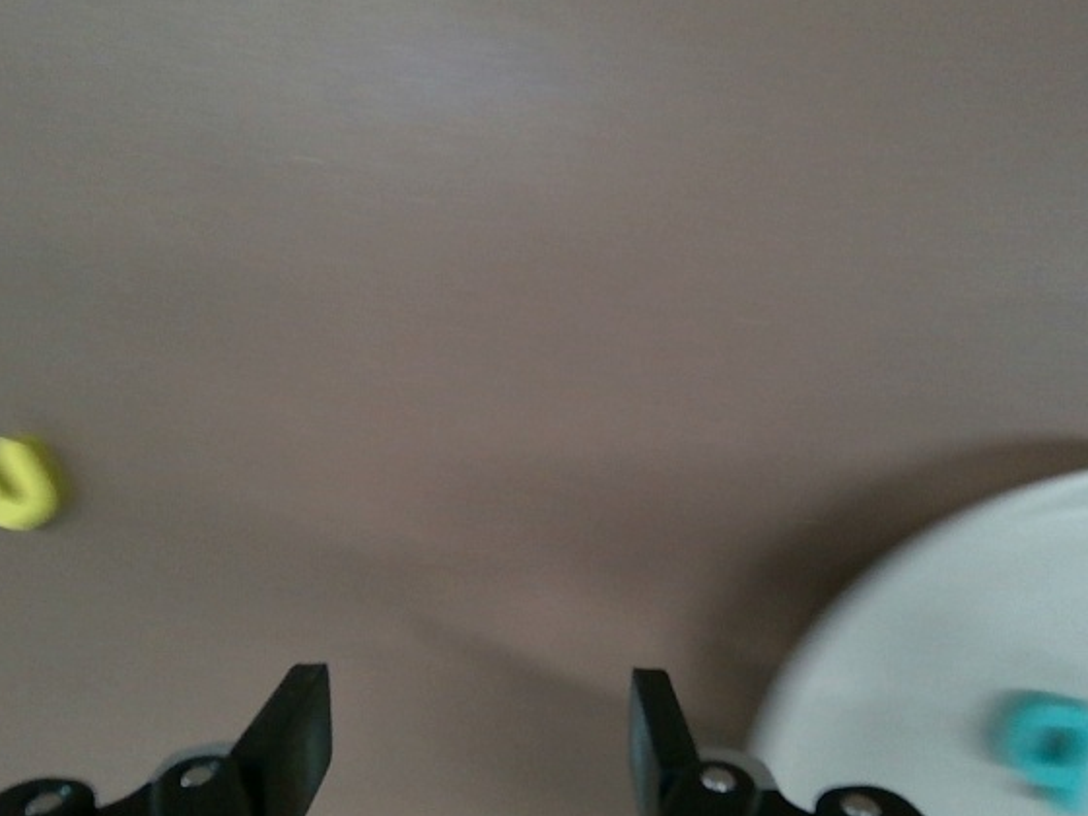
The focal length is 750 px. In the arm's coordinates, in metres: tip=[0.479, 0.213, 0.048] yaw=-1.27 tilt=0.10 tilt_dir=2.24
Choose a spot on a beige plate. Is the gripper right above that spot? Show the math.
Beige plate: at (956, 642)
Going straight down, the gripper lands at: (512, 605)
Offset right in the image ≈ 0.123 m
Offset up in the image ≈ -0.006 m
Image right, in the arm's axes = (cos(yaw), sin(yaw)) = (cos(-1.27), sin(-1.27)) = (0.296, -0.955)
Image up, in the arm's axes = (-sin(yaw), cos(yaw)) = (0.955, 0.296)
Move = offset right × image right + offset up × image up = 0.123 × (0.296, -0.955) + (-0.006) × (0.955, 0.296) = (0.031, -0.119) m
Goal = tip + move = (0.479, 0.213) + (0.031, -0.119) = (0.510, 0.094) m
Length of the move = √(0.031² + (-0.119)²) = 0.123 m
Lined up (within 0.02 m)? 0.123 ≥ 0.02, so no
